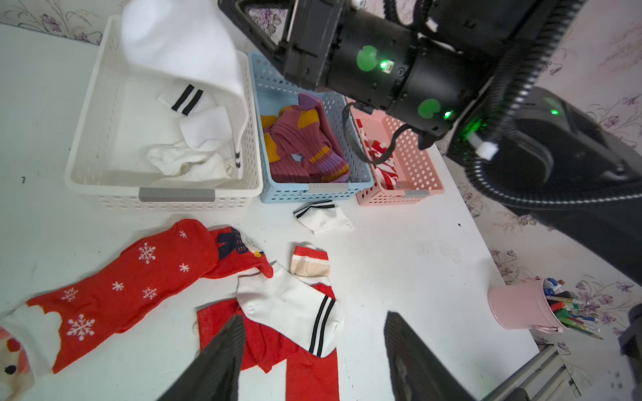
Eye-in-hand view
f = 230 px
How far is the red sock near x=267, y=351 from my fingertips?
About 10.3 inches
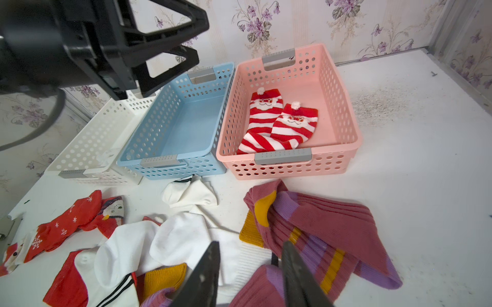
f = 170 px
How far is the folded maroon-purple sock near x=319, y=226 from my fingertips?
About 6.3 inches
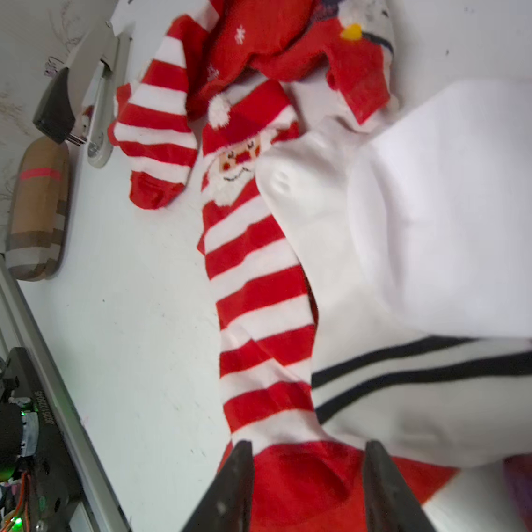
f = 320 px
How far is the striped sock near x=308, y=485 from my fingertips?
About 2.2 inches
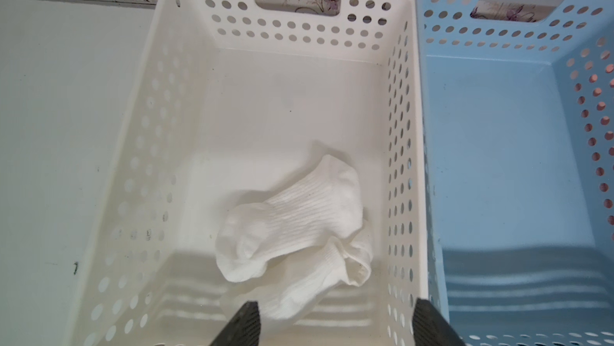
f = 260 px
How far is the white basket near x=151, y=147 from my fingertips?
About 7.5 inches
